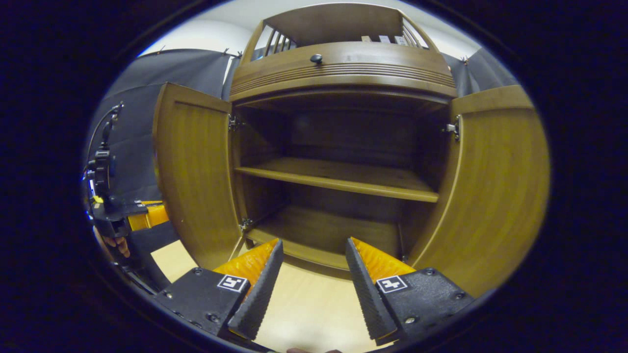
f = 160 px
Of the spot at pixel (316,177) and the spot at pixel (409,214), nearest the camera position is the spot at pixel (316,177).
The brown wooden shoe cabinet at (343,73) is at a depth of 23 cm.
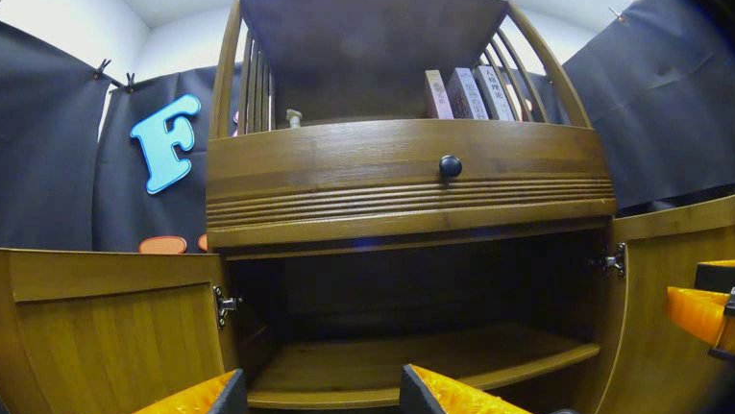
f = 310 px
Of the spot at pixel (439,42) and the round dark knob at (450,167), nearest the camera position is the round dark knob at (450,167).
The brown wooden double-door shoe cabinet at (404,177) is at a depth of 32 cm.
